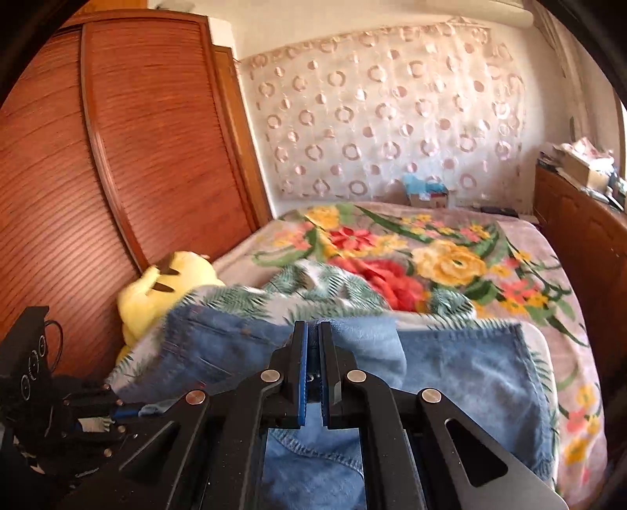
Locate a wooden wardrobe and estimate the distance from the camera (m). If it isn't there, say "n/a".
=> (117,156), 0.6 meters
